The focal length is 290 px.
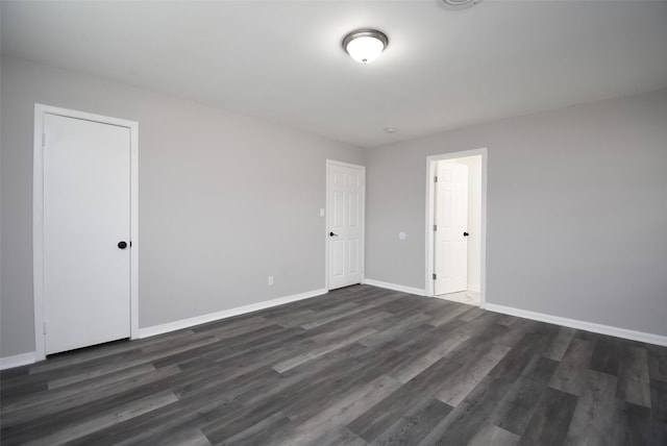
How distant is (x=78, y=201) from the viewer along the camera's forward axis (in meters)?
2.73

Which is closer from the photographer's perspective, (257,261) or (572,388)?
(572,388)

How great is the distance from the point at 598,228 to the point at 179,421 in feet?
14.3

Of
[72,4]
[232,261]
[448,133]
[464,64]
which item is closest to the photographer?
[72,4]

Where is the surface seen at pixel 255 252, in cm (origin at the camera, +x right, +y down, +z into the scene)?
(-106, 40, 398)

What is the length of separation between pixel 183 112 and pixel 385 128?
2684mm

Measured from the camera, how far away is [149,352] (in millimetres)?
2734

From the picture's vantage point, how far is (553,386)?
87.6 inches

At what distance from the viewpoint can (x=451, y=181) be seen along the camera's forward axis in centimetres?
488

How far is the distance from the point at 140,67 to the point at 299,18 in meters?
1.64

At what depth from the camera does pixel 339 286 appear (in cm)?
517

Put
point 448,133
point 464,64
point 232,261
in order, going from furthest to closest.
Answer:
point 448,133, point 232,261, point 464,64

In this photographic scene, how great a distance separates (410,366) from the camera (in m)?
2.51

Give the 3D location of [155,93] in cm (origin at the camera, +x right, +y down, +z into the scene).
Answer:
(-190, -139, 312)

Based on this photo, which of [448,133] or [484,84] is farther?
[448,133]

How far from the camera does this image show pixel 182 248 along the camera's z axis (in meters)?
3.33

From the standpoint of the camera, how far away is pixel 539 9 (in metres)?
1.86

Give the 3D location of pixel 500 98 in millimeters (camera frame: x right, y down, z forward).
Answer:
(1845, -1374, 3221)

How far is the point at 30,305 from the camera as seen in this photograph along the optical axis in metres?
2.52

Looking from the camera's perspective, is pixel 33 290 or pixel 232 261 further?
pixel 232 261

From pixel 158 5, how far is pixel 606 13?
2876 mm

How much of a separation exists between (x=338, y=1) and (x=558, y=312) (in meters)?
4.02

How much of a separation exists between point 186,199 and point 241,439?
2530 millimetres
